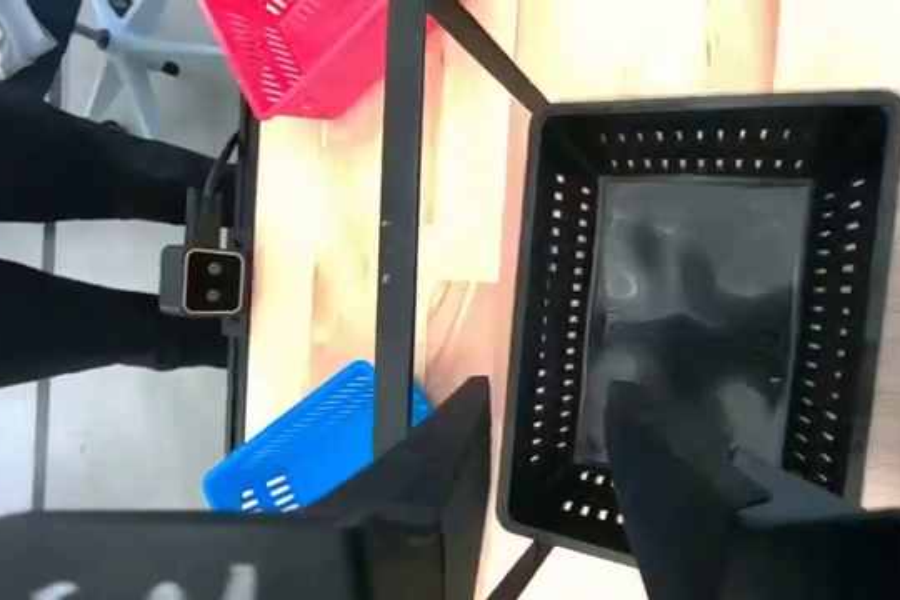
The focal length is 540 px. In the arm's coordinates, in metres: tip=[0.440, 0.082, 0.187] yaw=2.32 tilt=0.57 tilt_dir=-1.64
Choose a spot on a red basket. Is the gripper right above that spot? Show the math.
Red basket: at (300, 44)
Going straight down, the gripper lands at: (653, 361)
Offset right in the image: about -0.239 m
Offset up in the image: about 0.213 m
Image right, in the arm's axes = (cos(yaw), sin(yaw)) = (cos(2.32), sin(2.32)) = (-0.681, 0.732)
Image up, in the arm's axes = (-sin(yaw), cos(yaw)) = (-0.732, -0.681)
Move = offset right * image right + offset up * image up = -0.239 * (-0.681, 0.732) + 0.213 * (-0.732, -0.681) = (0.007, -0.320) m
Target = tip + move = (0.440, 0.082) + (0.007, -0.320) = (0.447, -0.238) m
Distance to move = sqrt(0.007^2 + (-0.320)^2) = 0.320 m
Lined up (within 0.02 m)? 0.320 >= 0.02, so no
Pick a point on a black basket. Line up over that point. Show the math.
Black basket: at (824, 139)
Going straight down, the gripper lands at: (653, 361)
Offset right in the image: about 0.064 m
Offset up in the image: about 0.079 m
Image right, in the arm's axes = (cos(yaw), sin(yaw)) = (cos(2.32), sin(2.32)) = (-0.681, 0.732)
Image up, in the arm's axes = (-sin(yaw), cos(yaw)) = (-0.732, -0.681)
Move = offset right * image right + offset up * image up = 0.064 * (-0.681, 0.732) + 0.079 * (-0.732, -0.681) = (-0.101, -0.007) m
Target = tip + move = (0.440, 0.082) + (-0.101, -0.007) = (0.339, 0.075) m
Distance to move = sqrt((-0.101)^2 + (-0.007)^2) = 0.101 m
Lined up to begin with (within 0.02 m)? 0.101 >= 0.02, so no
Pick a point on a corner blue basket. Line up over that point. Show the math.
Corner blue basket: at (312, 449)
Going straight down, the gripper lands at: (653, 361)
Offset right in the image: about -0.228 m
Offset up in the image: about -0.066 m
Image right, in the arm's axes = (cos(yaw), sin(yaw)) = (cos(2.32), sin(2.32)) = (-0.681, 0.732)
Image up, in the arm's axes = (-sin(yaw), cos(yaw)) = (-0.732, -0.681)
Move = offset right * image right + offset up * image up = -0.228 * (-0.681, 0.732) + (-0.066) * (-0.732, -0.681) = (0.204, -0.122) m
Target = tip + move = (0.440, 0.082) + (0.204, -0.122) = (0.644, -0.040) m
Distance to move = sqrt(0.204^2 + (-0.122)^2) = 0.238 m
Lined up to begin with (within 0.02 m)? 0.238 >= 0.02, so no
